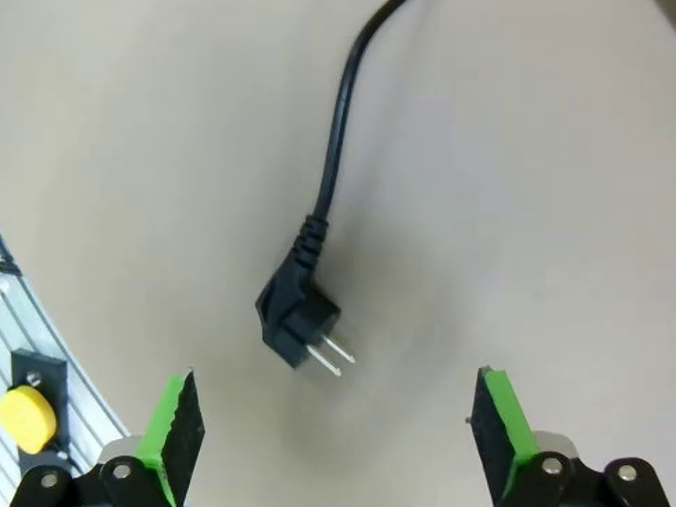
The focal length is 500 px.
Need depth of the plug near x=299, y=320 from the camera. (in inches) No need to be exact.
9 in

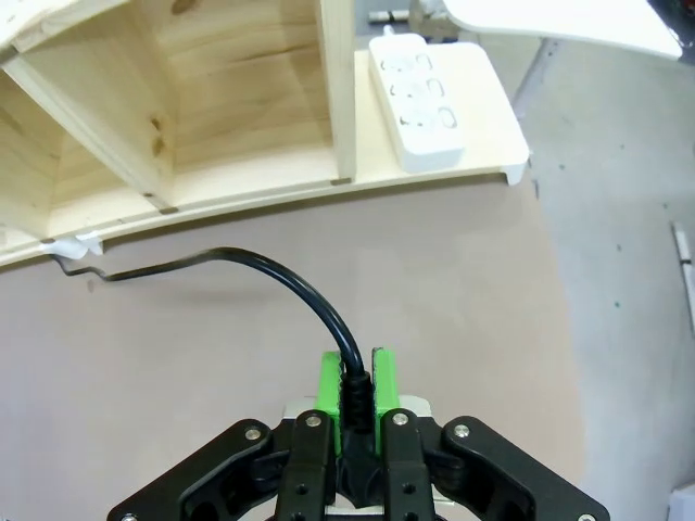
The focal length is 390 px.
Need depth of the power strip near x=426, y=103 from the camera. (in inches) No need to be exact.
15 in

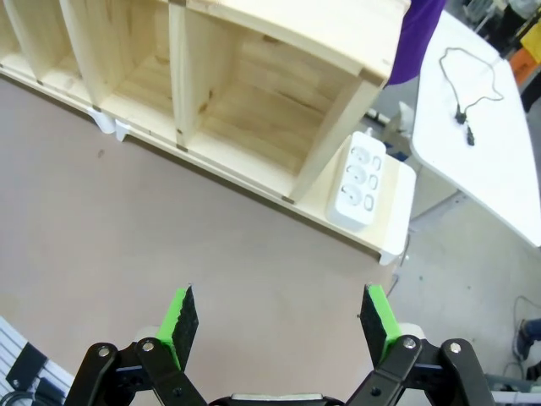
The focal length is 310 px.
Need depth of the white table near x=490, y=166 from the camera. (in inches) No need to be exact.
30 in

